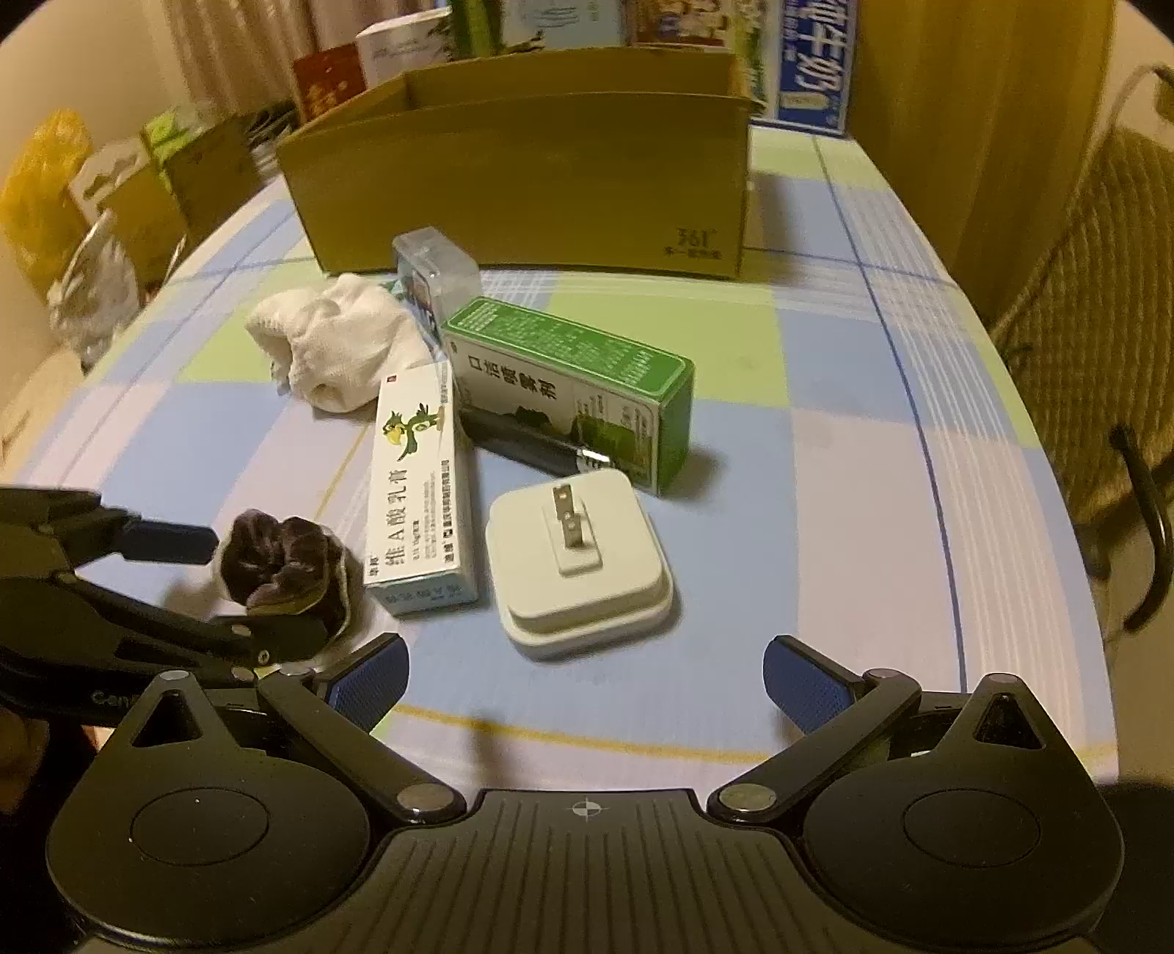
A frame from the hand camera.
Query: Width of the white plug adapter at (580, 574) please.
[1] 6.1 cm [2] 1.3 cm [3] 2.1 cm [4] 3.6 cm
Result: 1
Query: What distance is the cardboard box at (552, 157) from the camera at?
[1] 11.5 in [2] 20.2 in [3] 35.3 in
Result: 1
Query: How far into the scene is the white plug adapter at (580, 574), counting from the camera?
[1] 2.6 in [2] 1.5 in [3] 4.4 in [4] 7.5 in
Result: 4
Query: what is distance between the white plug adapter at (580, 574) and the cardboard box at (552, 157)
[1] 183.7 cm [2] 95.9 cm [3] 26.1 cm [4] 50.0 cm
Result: 3
